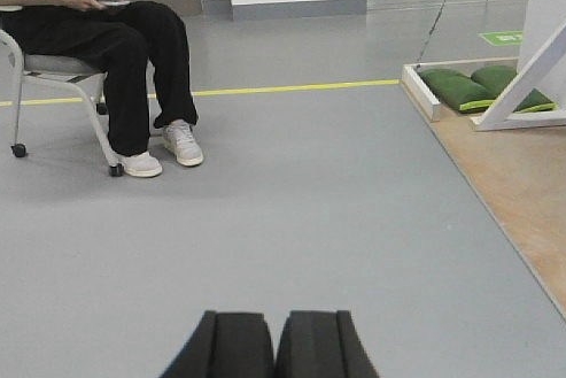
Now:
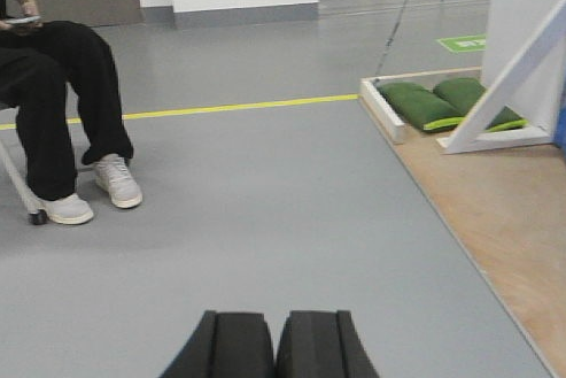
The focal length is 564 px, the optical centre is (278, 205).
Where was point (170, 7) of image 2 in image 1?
[228, 0]
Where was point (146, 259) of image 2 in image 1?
[207, 204]
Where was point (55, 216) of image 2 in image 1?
[130, 170]
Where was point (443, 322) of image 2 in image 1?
[462, 261]
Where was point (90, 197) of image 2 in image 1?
[159, 156]
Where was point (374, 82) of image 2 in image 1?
[416, 67]
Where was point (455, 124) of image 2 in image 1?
[488, 105]
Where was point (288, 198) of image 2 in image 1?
[332, 162]
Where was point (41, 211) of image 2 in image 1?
[119, 165]
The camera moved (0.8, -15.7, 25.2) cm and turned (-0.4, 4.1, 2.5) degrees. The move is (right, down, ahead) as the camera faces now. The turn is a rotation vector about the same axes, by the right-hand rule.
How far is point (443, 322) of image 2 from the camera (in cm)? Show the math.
In image 1: (462, 261)
Lens distortion: small
With the camera's turn undone = (462, 261) rotated by (0.4, -4.1, -2.5) degrees = (420, 249)
Disparity in y = 249 - 322 = -73 px
Pixels from centre = 249 - 205 = 44 px
Depth = (focal length * move down - pixels from centre * move ahead) / disparity = (564 * (-15.7) - 44 * 25.2) / (-73) = (-8854.8 - 1108.8) / (-73) = -9963.6 / (-73) = 136.5 cm
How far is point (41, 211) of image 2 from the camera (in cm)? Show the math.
In image 1: (119, 165)
Lens distortion: small
With the camera's turn undone = (119, 165) rotated by (0.4, -4.1, -2.5) degrees = (73, 168)
Disparity in y = 168 - 211 = -43 px
Pixels from centre = 168 - 205 = -37 px
Depth = (focal length * move down - pixels from centre * move ahead) / disparity = (564 * (-15.7) - (-37) * 25.2) / (-43) = (-8854.8 - (-932.4)) / (-43) = -7922.4 / (-43) = 184.2 cm
